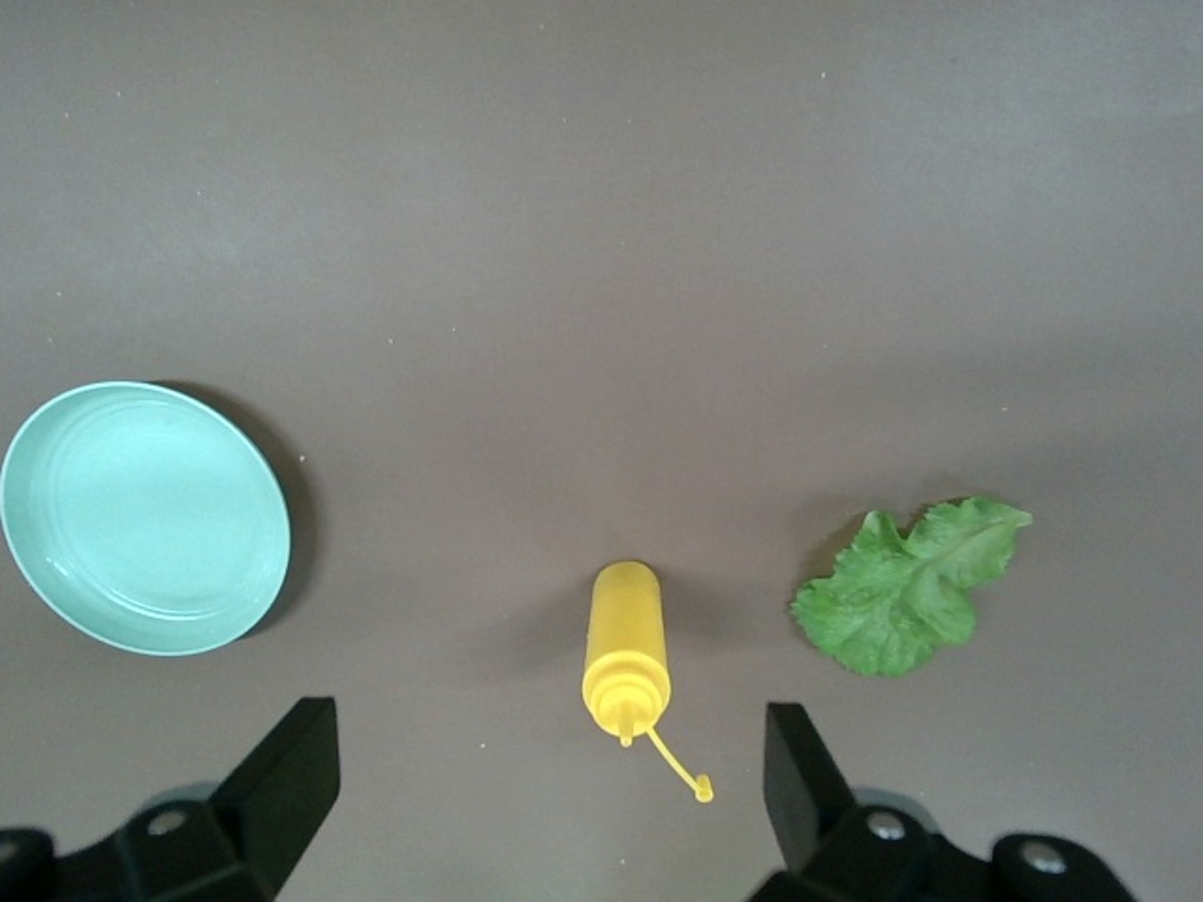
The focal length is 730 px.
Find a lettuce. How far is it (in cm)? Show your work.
Position in the image: (908, 589)
Edge pixels: (853, 671), (943, 502)
Span in the image = √((943 − 853)² + (671 − 502)²) = 191 px
Physical span ≈ 13.8 cm
Distance from the camera = focal length × physical span ÷ span in the image = 730 × 13.8 ÷ 191 = 52.7 cm
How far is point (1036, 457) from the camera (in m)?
0.49
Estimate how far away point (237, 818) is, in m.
0.11
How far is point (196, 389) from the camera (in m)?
0.49
